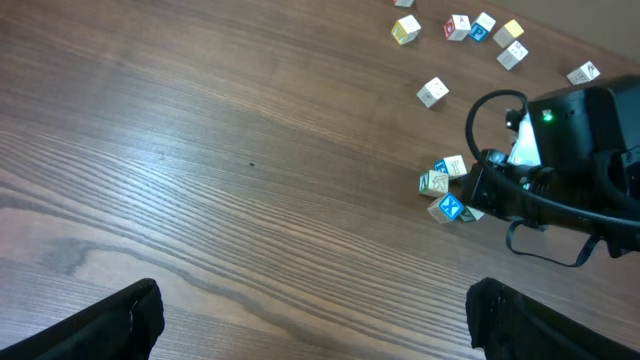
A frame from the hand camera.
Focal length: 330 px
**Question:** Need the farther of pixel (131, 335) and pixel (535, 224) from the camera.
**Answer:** pixel (535, 224)

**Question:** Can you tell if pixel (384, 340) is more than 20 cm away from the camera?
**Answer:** yes

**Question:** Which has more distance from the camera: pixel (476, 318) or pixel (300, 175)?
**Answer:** pixel (300, 175)

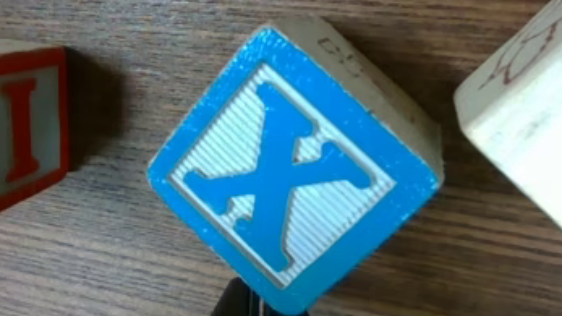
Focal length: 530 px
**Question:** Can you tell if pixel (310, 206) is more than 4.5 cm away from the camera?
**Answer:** yes

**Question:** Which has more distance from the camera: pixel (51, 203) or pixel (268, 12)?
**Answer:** pixel (51, 203)

